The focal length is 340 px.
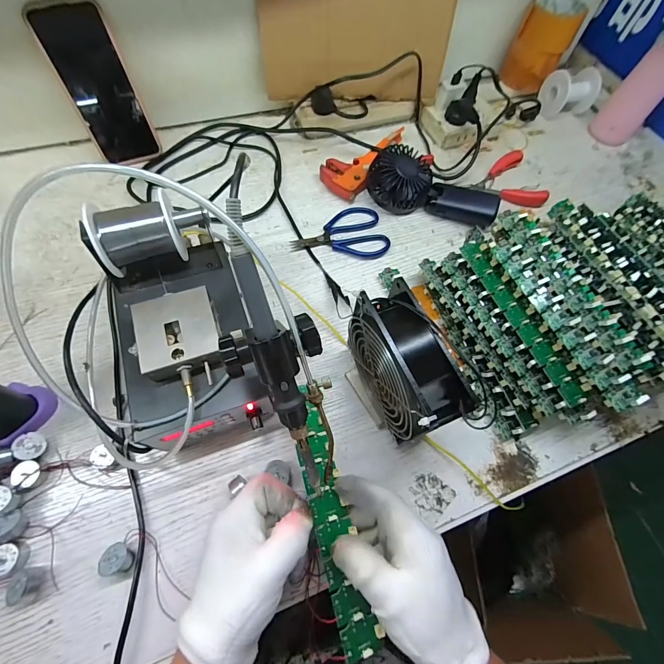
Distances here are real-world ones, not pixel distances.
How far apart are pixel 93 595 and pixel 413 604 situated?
0.256 m

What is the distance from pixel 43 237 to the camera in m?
0.419

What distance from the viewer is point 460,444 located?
0.345m

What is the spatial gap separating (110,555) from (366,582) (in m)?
0.209

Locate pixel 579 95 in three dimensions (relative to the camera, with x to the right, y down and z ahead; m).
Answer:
(0.412, -0.393, 0.561)

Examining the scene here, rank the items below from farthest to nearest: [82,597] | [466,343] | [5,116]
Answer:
1. [5,116]
2. [466,343]
3. [82,597]

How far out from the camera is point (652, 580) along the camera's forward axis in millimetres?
900

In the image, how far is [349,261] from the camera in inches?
17.09

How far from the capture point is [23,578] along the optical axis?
0.264m

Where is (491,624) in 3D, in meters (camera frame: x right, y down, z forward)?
(0.399, 0.735, 0.844)

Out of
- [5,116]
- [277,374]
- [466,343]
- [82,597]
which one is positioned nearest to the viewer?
[277,374]

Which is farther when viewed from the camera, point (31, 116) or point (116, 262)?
point (31, 116)

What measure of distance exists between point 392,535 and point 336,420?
0.416ft

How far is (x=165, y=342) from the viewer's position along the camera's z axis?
0.276m

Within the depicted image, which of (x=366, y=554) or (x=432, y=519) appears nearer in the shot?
(x=366, y=554)

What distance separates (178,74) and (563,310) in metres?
0.558

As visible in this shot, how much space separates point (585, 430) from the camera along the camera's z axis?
35.6 cm

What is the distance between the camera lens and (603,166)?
0.529 meters

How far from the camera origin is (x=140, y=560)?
11.14 inches

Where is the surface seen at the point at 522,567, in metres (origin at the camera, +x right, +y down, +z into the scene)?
(0.462, 0.569, 0.816)

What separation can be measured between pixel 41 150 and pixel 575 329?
0.712 m

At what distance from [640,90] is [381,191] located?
1.372 feet

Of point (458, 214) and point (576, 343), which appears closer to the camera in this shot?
point (576, 343)
